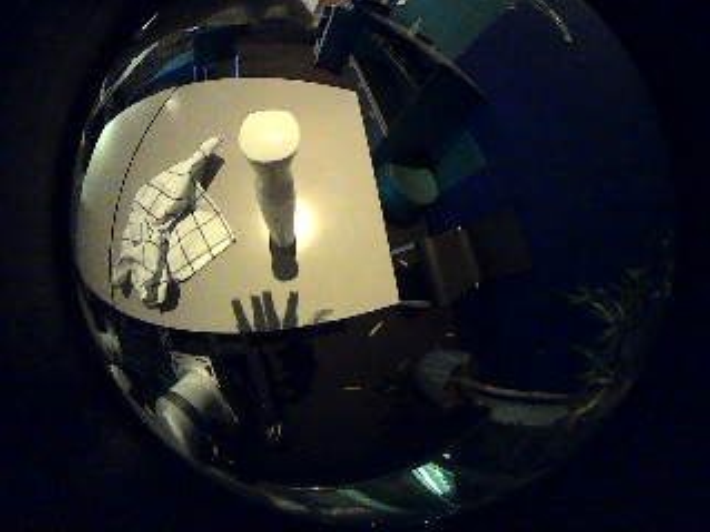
(1) Compared with pixel (337, 107), is pixel (490, 321) closer to the camera? Write 1 for yes and 0 for no.
Solution: 0
(2) Which lies at the greater depth: pixel (397, 205) or pixel (252, 192)?
Solution: pixel (397, 205)
(3) I'm trying to figure out if pixel (390, 335) or pixel (475, 170) is closer to the camera. Which?
Solution: pixel (475, 170)
